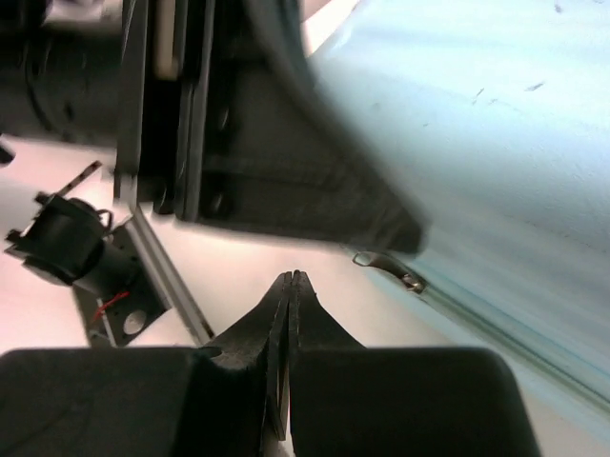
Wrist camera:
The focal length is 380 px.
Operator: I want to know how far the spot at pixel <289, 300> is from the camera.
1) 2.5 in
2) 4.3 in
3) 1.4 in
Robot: 2
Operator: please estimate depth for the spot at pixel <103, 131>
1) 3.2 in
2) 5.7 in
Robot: 2
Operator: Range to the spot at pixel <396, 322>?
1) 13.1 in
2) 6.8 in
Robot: 1
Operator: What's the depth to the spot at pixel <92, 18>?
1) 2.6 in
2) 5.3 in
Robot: 2
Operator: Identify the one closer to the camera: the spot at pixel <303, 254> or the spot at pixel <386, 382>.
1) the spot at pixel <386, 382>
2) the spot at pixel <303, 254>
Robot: 1
